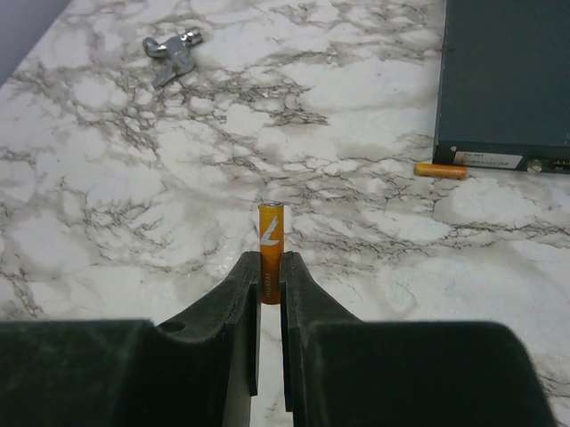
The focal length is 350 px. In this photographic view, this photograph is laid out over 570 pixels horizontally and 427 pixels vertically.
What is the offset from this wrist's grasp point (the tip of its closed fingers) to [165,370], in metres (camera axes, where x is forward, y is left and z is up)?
(-0.106, 0.009, 0.000)

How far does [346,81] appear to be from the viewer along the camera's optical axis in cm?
39.0

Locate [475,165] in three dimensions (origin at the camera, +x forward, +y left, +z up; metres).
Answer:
(0.309, -0.167, 0.045)

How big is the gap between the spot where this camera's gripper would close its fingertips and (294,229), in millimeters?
186

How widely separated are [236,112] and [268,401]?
30.6cm

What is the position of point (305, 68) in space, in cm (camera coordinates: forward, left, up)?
(41.3, -2.2, 17.4)

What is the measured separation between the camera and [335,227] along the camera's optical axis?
12.80 inches

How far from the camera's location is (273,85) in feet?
1.360

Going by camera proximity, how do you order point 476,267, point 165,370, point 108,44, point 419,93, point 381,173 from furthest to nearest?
point 108,44 → point 419,93 → point 381,173 → point 476,267 → point 165,370

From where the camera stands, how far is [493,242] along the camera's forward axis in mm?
286

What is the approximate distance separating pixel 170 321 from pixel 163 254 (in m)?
0.298

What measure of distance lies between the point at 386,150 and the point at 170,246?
239mm

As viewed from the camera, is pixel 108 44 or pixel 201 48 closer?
pixel 201 48

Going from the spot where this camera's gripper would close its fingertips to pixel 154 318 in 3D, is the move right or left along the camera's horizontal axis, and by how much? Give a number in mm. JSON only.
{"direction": "left", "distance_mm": 121}

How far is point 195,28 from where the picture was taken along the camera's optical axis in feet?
1.536

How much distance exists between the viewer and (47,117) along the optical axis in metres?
0.498

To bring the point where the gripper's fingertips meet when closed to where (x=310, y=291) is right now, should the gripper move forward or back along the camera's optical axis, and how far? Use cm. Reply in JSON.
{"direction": "back", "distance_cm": 5.2}

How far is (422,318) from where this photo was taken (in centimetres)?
27.7

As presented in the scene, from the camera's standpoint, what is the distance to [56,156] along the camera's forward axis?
46.0 cm

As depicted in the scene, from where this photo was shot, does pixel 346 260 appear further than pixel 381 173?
No

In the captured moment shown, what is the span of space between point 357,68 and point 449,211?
0.639 feet

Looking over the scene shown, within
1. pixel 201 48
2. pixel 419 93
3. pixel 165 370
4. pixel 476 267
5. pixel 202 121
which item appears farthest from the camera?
pixel 201 48

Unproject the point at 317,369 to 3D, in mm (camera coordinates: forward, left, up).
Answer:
(36, -3, -16)

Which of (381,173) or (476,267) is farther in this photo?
(381,173)

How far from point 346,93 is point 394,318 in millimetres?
240

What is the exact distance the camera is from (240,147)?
1.279 feet

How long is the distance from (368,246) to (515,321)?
0.123 meters
